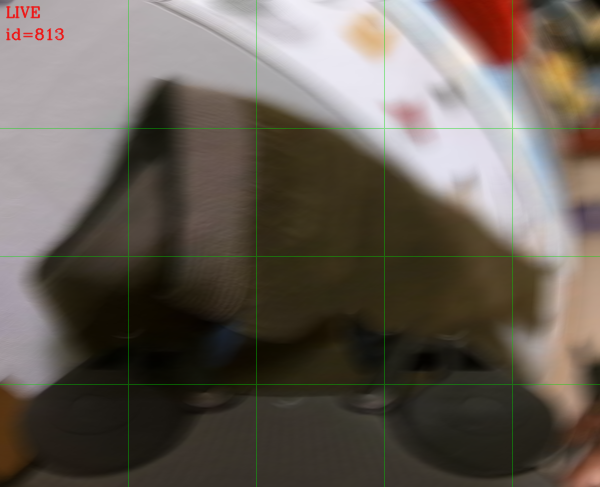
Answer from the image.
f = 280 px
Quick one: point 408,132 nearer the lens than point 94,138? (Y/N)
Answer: N
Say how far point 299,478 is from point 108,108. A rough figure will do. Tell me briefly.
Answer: roughly 22 cm
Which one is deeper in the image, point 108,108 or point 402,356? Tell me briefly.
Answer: Point 108,108.
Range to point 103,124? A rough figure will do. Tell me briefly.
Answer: Point 103,124 sits about 15 cm away.
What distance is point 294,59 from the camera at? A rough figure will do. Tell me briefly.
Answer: About 22 cm from the camera.
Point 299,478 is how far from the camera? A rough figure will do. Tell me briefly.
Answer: It's roughly 4 cm from the lens.
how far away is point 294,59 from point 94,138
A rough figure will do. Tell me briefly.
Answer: ~19 cm
